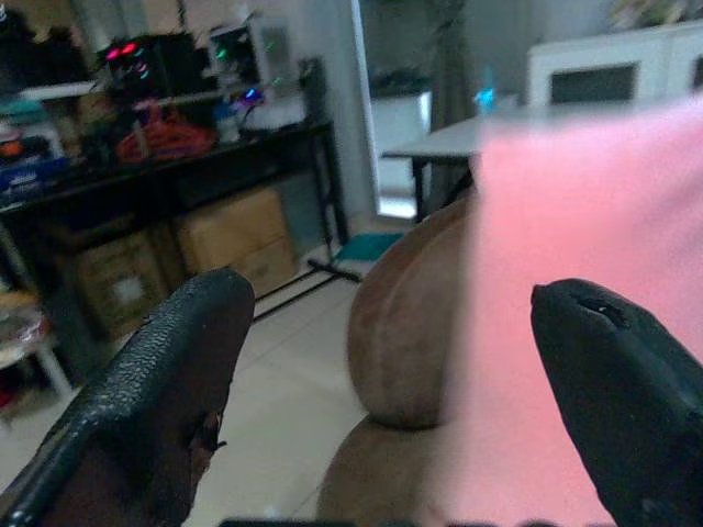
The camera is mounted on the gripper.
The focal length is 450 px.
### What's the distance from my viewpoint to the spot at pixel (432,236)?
I'd say 73.2 cm.

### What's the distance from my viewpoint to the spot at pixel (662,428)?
I'd say 6.4 cm.

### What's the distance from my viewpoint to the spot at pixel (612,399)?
I'd say 7.4 cm.

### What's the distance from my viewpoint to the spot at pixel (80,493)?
I'd say 6.5 cm.

